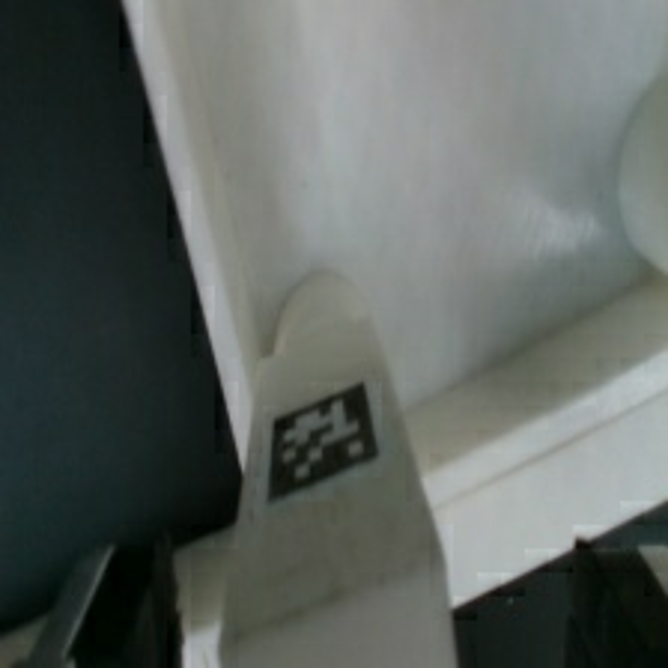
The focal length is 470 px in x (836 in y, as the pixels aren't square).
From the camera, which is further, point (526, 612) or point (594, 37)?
point (526, 612)

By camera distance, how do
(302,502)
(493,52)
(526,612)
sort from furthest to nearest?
(526,612)
(493,52)
(302,502)

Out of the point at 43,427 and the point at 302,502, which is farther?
the point at 43,427

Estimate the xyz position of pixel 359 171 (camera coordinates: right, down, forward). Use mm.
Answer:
(6, -27, 143)

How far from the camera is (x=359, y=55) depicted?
13.7 cm

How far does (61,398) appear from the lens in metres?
0.15

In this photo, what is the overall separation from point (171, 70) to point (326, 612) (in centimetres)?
7.9

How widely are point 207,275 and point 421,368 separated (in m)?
0.07

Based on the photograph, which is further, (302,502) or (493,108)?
(493,108)

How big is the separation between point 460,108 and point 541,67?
25 mm

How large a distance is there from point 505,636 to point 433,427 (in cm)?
6.9

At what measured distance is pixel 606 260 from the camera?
15.4cm

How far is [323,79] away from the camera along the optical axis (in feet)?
0.45

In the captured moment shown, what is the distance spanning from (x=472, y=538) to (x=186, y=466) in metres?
0.09

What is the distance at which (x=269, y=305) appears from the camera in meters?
0.15

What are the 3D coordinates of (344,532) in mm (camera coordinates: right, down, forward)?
(1, 18, 75)

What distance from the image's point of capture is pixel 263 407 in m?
0.11

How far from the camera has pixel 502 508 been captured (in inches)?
5.52

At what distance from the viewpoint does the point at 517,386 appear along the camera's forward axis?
0.486 ft

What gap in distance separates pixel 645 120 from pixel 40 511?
205mm

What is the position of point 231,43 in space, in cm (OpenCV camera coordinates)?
(-3.0, -4.5, 13.3)

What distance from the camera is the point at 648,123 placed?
14.0 cm

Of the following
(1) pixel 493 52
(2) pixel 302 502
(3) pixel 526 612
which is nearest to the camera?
(2) pixel 302 502
